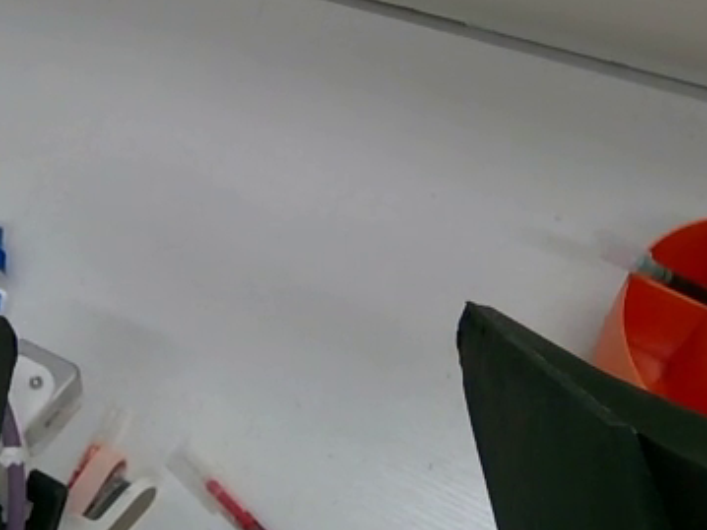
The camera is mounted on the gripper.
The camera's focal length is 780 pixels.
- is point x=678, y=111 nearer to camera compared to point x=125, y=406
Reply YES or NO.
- NO
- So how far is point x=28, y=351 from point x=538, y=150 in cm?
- 39.8 centimeters
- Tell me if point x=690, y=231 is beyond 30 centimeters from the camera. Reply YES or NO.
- YES
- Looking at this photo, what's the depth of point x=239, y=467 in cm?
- 47.4 centimeters
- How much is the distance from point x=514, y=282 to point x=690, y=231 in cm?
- 12.2 centimeters
